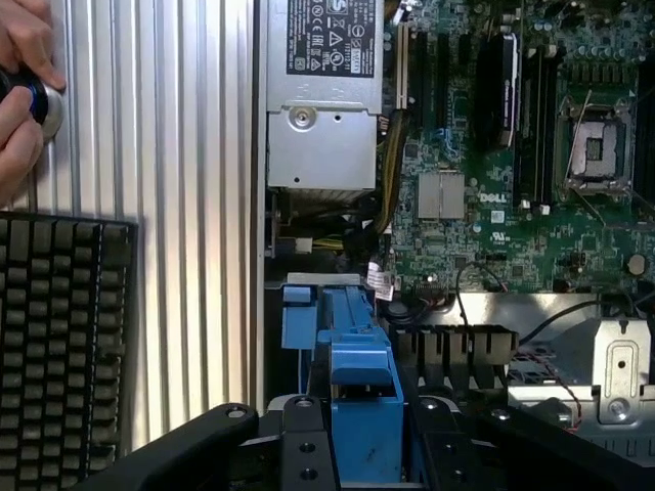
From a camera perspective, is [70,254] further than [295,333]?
Yes

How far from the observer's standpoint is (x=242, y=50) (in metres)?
0.39

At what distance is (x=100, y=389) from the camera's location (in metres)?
0.36

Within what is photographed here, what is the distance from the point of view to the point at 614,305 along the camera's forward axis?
41.2 cm

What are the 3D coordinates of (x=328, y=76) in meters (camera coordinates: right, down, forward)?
(0.001, -0.100, 0.230)

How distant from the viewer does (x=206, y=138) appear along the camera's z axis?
397 millimetres

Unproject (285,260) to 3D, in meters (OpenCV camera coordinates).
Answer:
(-0.030, 0.007, 0.293)

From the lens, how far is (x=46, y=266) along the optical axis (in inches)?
14.03

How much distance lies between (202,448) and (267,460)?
1.7 centimetres

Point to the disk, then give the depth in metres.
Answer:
(364, 394), 0.117 metres

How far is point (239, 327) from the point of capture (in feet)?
1.35

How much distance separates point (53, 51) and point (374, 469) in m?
0.46

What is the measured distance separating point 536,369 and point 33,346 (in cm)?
45.2

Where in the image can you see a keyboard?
(61, 338)

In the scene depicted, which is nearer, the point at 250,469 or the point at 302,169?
the point at 250,469

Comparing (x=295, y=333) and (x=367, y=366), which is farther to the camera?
(x=295, y=333)

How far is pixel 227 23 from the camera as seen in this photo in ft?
1.28

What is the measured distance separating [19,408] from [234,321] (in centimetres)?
20.6

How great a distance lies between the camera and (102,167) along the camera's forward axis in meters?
0.39
